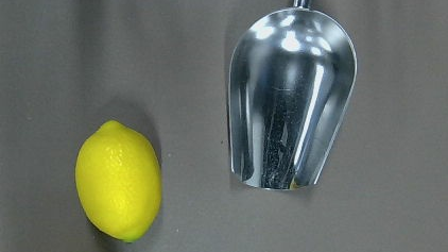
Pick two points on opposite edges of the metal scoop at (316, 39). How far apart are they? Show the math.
Actual span: about 7.8 cm
Edges: (255, 22), (353, 50)
Span in pixels = sqrt((353 - 255)^2 + (50 - 22)^2) = 102 px
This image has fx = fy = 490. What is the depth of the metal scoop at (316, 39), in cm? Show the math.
Depth = focal length * actual span / span in pixels = 490 * 7.8 / 102 = 37.5 cm
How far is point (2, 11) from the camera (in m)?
0.410
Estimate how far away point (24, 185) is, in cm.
41.2
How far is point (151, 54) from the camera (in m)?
0.413
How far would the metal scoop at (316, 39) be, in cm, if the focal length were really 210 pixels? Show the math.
Depth = focal length * actual span / span in pixels = 210 * 7.8 / 102 = 16.1 cm
